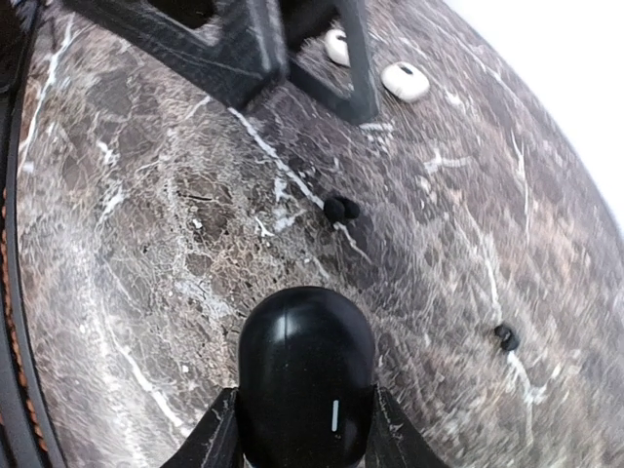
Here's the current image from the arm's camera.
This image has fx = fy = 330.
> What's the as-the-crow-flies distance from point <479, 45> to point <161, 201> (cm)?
56.7 centimetres.
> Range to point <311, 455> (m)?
0.078 metres.
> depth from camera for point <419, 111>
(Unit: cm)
32.7 centimetres.
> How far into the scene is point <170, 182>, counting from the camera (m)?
0.228 metres.
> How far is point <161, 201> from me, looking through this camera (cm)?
22.1 centimetres.
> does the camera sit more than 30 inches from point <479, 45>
No.
